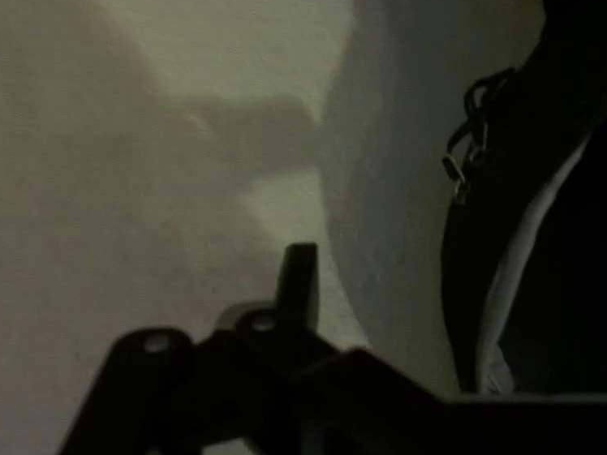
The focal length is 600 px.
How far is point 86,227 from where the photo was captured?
0.25 m

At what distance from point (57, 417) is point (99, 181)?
97 millimetres

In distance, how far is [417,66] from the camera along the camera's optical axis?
39.0 cm

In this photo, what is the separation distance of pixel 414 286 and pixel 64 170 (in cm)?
17.4

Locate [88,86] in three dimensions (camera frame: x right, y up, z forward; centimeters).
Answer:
(-9.7, 6.4, 28.2)

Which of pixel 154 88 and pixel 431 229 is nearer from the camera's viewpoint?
pixel 154 88

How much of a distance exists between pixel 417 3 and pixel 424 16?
0.036 ft

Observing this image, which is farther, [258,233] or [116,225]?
[258,233]

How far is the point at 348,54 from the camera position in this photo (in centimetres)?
36.5

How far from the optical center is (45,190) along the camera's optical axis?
0.25 metres

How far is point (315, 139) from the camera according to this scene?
0.33 meters

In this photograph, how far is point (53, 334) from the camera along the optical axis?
0.23 meters

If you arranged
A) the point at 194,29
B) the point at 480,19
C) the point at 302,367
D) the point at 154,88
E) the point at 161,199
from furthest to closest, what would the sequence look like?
the point at 480,19, the point at 194,29, the point at 154,88, the point at 161,199, the point at 302,367

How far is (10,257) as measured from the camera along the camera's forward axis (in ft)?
0.78

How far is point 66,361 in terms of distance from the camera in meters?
0.23

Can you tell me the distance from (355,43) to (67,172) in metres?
0.20

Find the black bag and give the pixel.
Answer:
[487, 247]

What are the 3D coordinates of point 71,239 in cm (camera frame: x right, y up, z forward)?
(-9.2, -0.5, 24.9)
